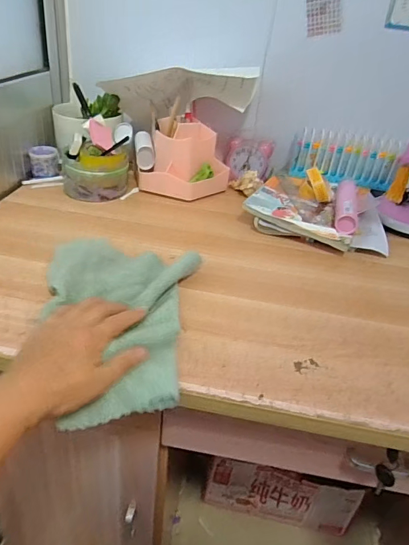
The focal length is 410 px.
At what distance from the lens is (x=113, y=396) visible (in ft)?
1.321

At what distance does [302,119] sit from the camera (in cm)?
81.2

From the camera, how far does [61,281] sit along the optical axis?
48.3cm

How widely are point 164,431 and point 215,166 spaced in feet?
1.552

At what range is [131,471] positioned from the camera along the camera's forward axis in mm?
575

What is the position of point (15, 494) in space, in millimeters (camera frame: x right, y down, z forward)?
(-293, 342, 659)

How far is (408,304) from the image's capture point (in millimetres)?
565

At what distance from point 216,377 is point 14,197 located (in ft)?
1.627

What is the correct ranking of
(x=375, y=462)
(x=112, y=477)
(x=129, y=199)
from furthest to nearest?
1. (x=129, y=199)
2. (x=112, y=477)
3. (x=375, y=462)

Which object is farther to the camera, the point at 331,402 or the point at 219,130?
the point at 219,130

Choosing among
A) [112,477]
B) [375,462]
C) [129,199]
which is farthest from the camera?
[129,199]

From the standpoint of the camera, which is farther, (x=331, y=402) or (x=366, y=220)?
(x=366, y=220)

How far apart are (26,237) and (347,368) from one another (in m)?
0.473

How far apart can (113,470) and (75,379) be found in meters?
0.281

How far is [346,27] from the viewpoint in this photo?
2.322ft

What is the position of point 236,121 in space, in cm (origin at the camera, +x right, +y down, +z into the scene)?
(6.4, -31.1, 80.9)

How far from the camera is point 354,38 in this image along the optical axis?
2.345 ft

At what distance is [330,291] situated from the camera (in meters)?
0.573

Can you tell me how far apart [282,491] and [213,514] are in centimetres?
19.7

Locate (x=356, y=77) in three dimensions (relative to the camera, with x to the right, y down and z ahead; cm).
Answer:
(28.4, -36.6, 73.6)

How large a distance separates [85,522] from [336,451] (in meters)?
0.452

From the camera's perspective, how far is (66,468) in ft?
1.968

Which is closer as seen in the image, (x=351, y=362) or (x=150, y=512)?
(x=351, y=362)
